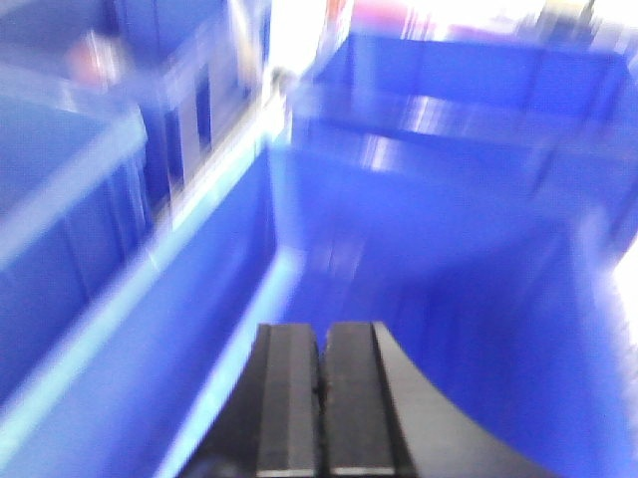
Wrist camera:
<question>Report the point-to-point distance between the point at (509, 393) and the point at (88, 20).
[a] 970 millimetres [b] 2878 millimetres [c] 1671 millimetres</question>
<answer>[a]</answer>
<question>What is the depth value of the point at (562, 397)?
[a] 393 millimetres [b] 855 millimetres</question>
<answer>[a]</answer>
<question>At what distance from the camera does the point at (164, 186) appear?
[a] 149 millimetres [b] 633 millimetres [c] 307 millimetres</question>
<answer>[b]</answer>
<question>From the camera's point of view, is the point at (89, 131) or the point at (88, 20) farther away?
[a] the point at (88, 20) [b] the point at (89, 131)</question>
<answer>[a]</answer>
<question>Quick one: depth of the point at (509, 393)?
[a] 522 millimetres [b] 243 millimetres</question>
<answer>[a]</answer>
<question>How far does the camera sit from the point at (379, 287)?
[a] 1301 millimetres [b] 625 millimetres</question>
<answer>[b]</answer>
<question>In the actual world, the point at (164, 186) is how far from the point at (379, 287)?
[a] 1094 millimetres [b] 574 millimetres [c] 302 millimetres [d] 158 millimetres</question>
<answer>[c]</answer>
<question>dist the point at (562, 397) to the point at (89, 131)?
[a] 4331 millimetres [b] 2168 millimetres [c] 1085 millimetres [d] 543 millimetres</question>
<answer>[d]</answer>
